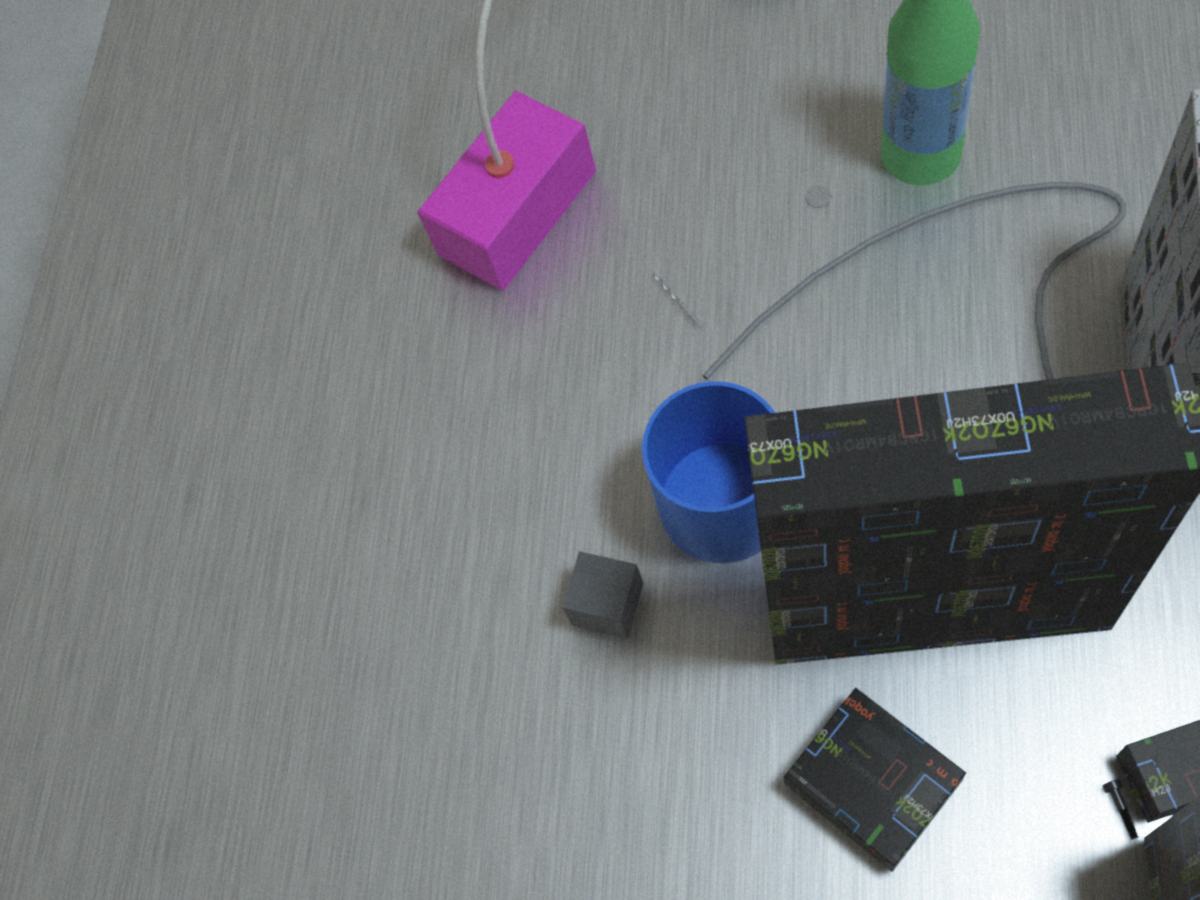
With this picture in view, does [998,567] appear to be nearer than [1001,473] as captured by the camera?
No

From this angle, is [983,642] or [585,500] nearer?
[983,642]

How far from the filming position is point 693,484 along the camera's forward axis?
0.99 meters

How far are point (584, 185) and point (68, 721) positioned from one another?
1.786ft

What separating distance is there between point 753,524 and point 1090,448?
0.912ft

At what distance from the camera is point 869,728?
878 mm

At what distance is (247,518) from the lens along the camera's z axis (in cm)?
103.2

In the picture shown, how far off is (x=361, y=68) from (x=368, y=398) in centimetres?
30.9

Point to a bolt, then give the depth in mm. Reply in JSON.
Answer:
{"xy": [1121, 806], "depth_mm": 858}

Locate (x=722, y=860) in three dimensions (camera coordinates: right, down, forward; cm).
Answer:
(7.7, 25.7, 88.7)

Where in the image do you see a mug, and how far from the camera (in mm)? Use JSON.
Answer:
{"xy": [705, 470], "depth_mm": 990}

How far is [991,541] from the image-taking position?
73.7cm

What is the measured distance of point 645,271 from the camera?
1066 millimetres

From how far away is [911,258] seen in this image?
3.403 feet

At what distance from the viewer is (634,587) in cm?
94.0

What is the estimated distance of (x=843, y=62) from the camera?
1.11 metres

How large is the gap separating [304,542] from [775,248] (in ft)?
1.34

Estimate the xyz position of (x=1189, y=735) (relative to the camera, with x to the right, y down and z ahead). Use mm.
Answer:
(350, 170, 844)

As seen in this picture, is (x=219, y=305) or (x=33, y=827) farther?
(x=219, y=305)
